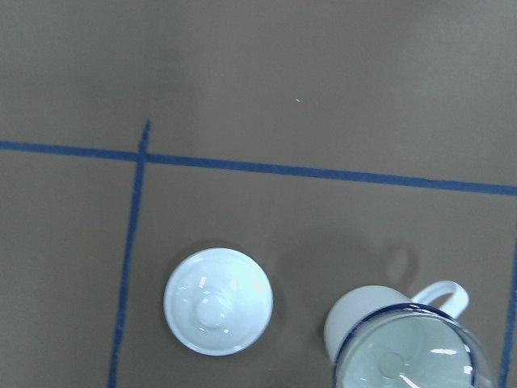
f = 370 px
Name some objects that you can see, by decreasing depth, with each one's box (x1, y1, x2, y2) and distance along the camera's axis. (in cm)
white saucer: [164, 248, 273, 356]; 36.4 cm
white mug: [324, 280, 469, 362]; 34.1 cm

